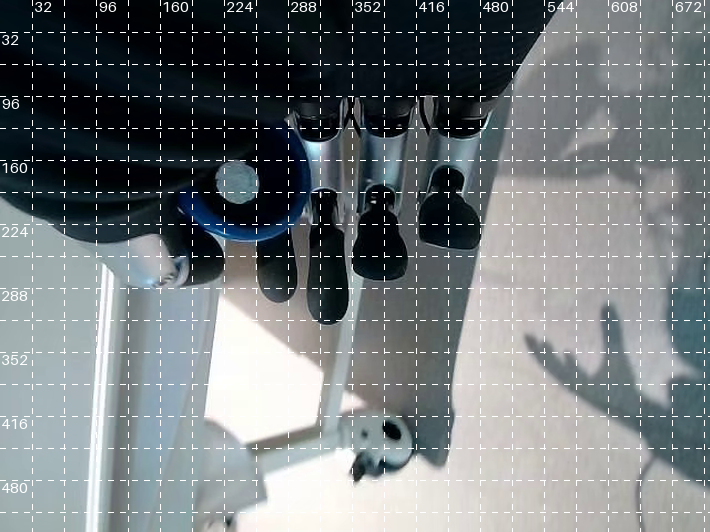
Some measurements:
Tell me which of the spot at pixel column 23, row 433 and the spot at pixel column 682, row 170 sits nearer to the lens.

The spot at pixel column 23, row 433.

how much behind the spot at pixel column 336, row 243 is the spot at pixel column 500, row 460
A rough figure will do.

42 cm.

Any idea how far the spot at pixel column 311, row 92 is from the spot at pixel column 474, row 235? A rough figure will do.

8 cm.

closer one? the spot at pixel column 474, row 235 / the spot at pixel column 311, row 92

The spot at pixel column 311, row 92.

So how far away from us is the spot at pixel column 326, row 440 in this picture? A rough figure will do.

59 cm.

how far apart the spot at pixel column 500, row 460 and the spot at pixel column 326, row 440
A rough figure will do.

27 cm.

